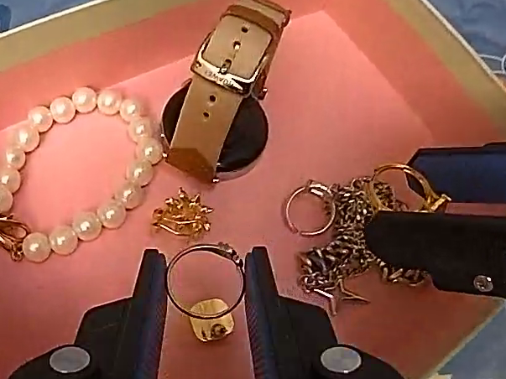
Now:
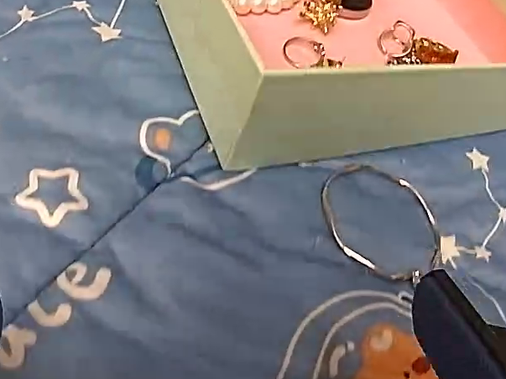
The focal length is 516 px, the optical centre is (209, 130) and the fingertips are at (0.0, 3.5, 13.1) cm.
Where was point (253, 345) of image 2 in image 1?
out of view
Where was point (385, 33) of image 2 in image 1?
[291, 198]
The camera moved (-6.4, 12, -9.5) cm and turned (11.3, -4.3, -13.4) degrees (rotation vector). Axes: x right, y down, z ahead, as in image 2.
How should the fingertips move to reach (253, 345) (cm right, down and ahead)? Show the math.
Same point in image 1: out of view, so can't triangulate
Depth: about 14.1 cm
Right of the camera: about 1.3 cm
Down from the camera: about 6.3 cm
From the fingertips = (right, down, depth) - fingertips = (1.3, 6.3, 14.1) - (0.0, 3.5, 13.1) = (1.3, 2.8, 1.0) cm
Would closing now pinch that exact spot? no
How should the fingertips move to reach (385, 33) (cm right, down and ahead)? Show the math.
Same point in image 1: (291, 198)
Lens distortion: large, but it mostly cancels out here
With the camera's turn undone = (291, 198) rotated by (-11.3, 4.3, 13.4) degrees = (305, 330)
Disparity in y = 330 - 33 = 297 px
Pixels from centre = 330 - 130 = 200 px
Depth = (focal length * move down - pixels from centre * move ahead) / disparity = (516 * 12 - 200 * (-9.5)) / 297 = (6192 - (-1900)) / 297 = 8092 / 297 = 27.2 cm
Right of the camera: about 9.8 cm
Down from the camera: about -5.4 cm
From the fingertips = (right, down, depth) - fingertips = (9.8, -5.4, 27.2) - (0.0, 3.5, 13.1) = (9.8, -8.9, 14.1) cm
Would closing now pinch that exact spot? no
